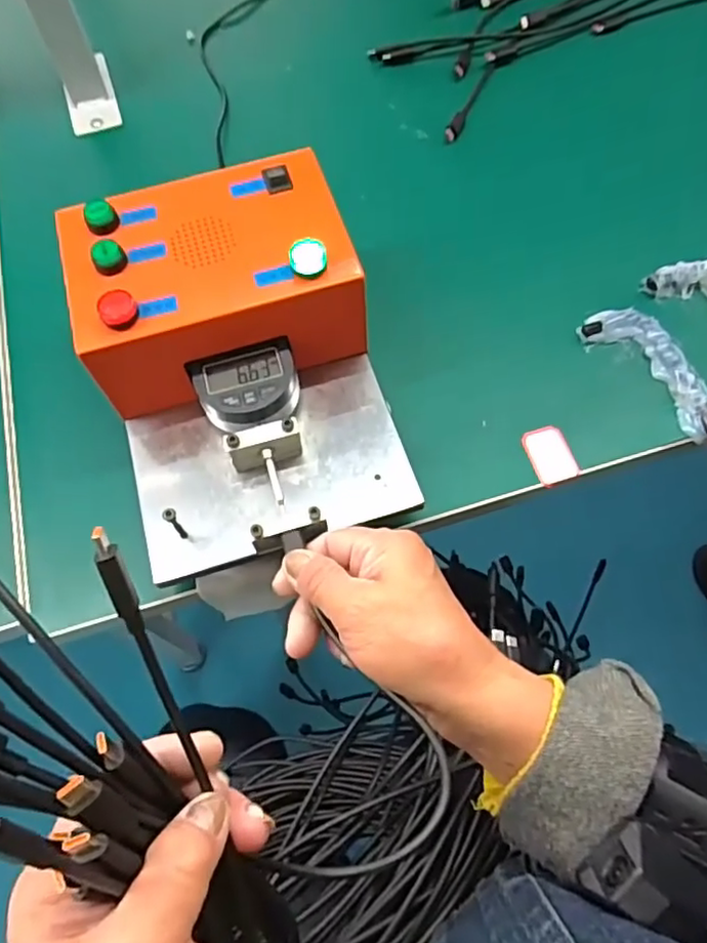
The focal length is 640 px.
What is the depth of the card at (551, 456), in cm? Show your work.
Endpoints: (537, 429), (563, 482)
Physical size ≈ 3.5 cm
Size in pixels = √((563 − 537)² + (482 − 429)²) = 59 px
Distance from the camera = focal length × physical size ÷ size in pixels = 640 × 3.5 ÷ 59 = 38.0 cm
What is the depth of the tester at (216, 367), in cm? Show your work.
Endpoints: (181, 181), (279, 553)
Physical size ≈ 21.9 cm
Size in pixels = √((279 − 181)² + (553 − 181)²) = 385 px
Distance from the camera = focal length × physical size ÷ size in pixels = 640 × 21.9 ÷ 385 = 36.4 cm
